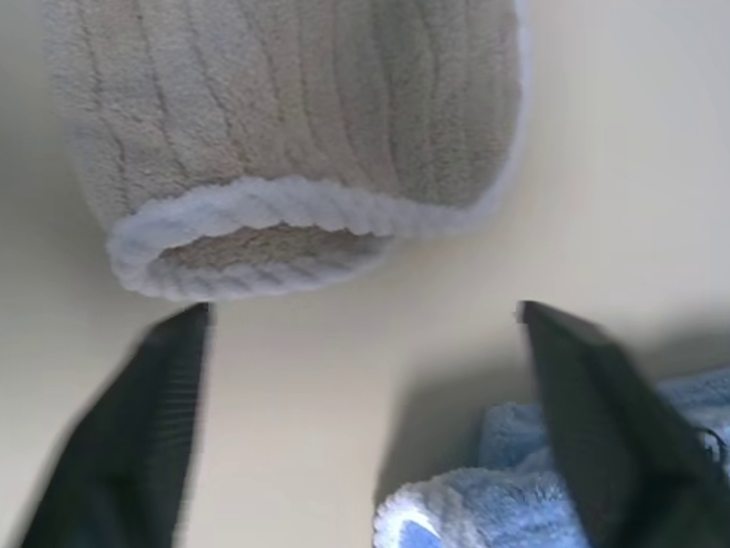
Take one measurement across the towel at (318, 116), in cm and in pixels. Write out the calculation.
True size ≈ 13.3 cm
Edges: (62, 116), (519, 116)
Size in pixels = 519 − 62 = 457 px
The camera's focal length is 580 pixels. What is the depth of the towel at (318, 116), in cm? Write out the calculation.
Depth = focal length × true size ÷ size in pixels = 580 × 13.3 ÷ 457 = 16.9 cm
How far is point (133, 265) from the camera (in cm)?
16.2
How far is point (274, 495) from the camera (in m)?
0.19
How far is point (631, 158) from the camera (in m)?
0.19
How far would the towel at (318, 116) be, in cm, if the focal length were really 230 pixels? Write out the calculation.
Depth = focal length × true size ÷ size in pixels = 230 × 13.3 ÷ 457 = 6.7 cm
